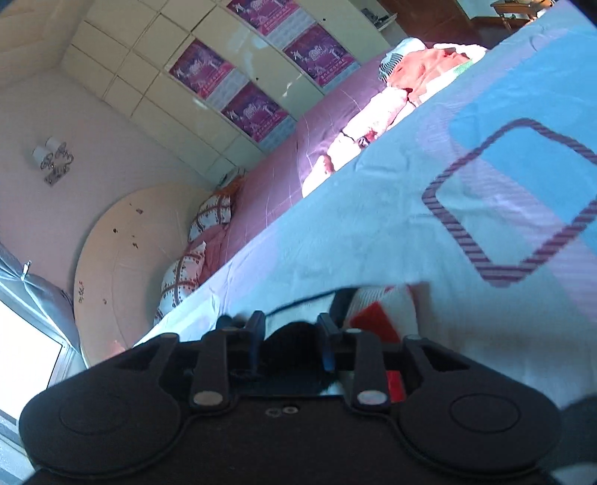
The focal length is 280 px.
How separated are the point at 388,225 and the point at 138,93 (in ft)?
8.89

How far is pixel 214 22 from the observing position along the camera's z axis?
159.5 cm

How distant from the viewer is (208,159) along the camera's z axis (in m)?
2.44

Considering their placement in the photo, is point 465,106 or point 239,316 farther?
point 239,316

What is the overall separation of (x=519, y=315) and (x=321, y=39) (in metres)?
2.42

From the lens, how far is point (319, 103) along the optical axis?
1601 millimetres

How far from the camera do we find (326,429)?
1.96 inches

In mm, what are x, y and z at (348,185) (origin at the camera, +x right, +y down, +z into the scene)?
(55, -70, 270)

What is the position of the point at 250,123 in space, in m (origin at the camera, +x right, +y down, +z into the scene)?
(-0.375, -1.160, 2.239)

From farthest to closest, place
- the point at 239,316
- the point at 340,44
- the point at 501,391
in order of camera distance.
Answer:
the point at 340,44, the point at 239,316, the point at 501,391

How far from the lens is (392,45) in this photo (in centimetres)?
181.3

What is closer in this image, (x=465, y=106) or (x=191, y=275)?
(x=465, y=106)

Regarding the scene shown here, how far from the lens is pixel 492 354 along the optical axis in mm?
97

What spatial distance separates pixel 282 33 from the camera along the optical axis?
67.30 inches

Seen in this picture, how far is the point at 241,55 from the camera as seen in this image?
1824mm

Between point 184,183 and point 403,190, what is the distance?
2327 mm

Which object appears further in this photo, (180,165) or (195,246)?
(180,165)

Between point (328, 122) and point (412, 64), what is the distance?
0.51m

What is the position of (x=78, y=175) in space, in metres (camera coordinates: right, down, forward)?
(-1.504, -0.561, 1.458)

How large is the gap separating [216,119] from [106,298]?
1764 millimetres

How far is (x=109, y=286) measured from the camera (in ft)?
4.16

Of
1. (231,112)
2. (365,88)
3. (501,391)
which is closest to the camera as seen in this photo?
(501,391)

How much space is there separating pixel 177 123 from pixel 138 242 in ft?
4.23
